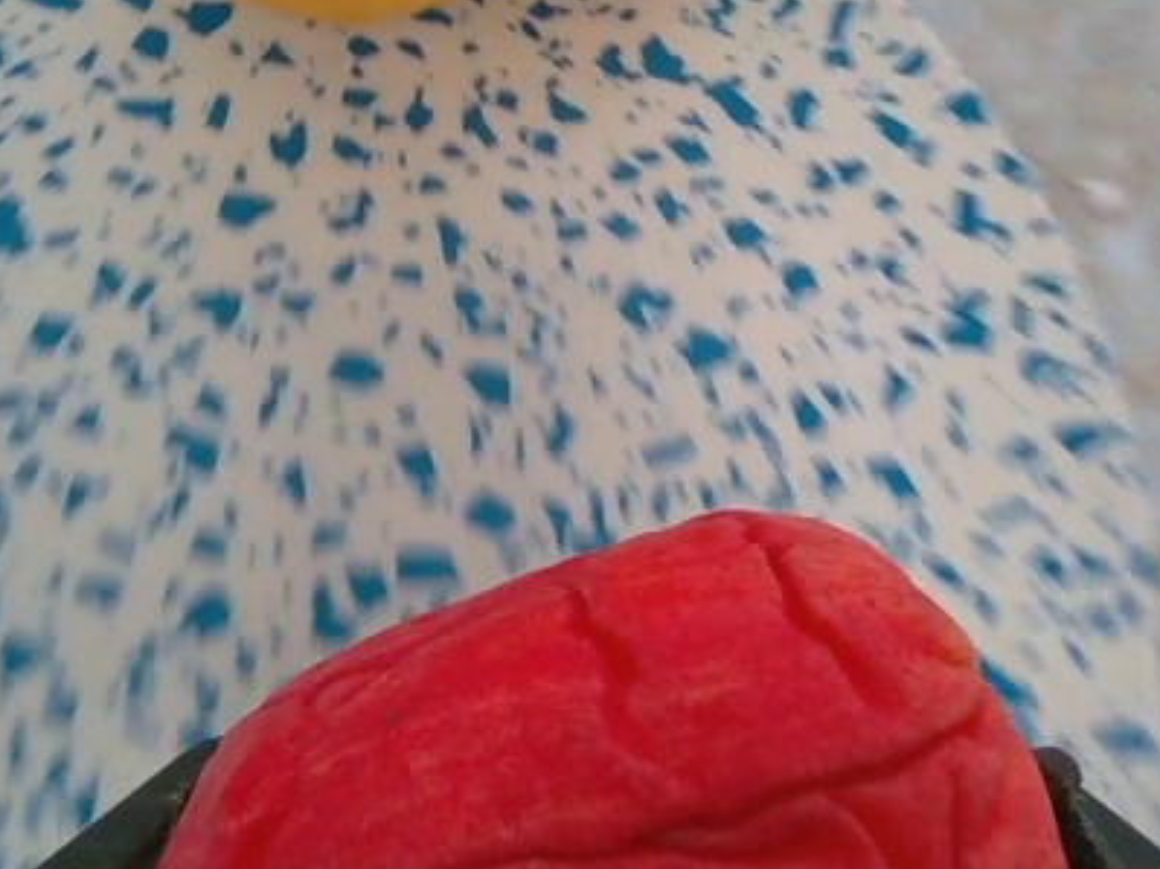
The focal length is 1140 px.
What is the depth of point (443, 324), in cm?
15.3
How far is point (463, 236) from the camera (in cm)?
15.7
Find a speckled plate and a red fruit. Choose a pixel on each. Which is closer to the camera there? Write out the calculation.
Speckled plate: pixel (103, 376), depth ≈ 14.1 cm
Red fruit: pixel (626, 841), depth ≈ 6.2 cm
Depths: 6.2 < 14.1
Closer to the camera: red fruit
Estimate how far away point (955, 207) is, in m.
0.17
